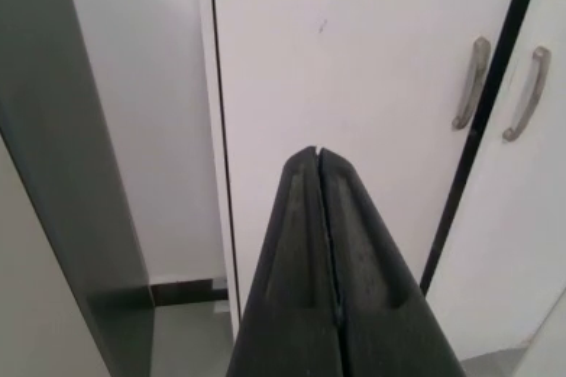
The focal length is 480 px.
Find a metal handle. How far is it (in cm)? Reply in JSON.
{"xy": [481, 45], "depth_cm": 39.5}
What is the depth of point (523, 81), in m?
0.430
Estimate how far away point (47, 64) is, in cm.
48.3
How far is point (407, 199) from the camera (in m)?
0.514
